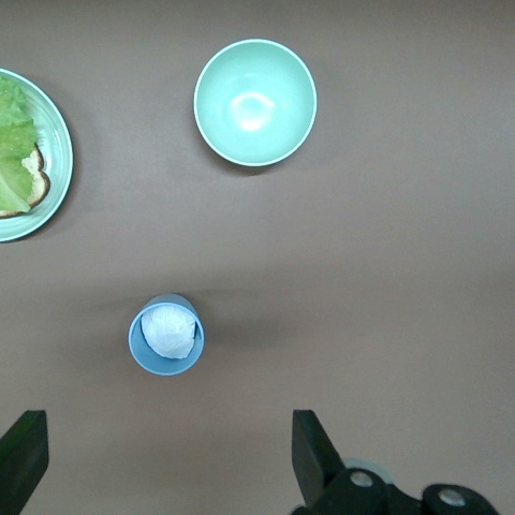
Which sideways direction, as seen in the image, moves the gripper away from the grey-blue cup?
right
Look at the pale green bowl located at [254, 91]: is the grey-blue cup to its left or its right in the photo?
left
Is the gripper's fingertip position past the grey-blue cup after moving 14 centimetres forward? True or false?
false
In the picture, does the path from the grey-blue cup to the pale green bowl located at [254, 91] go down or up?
up
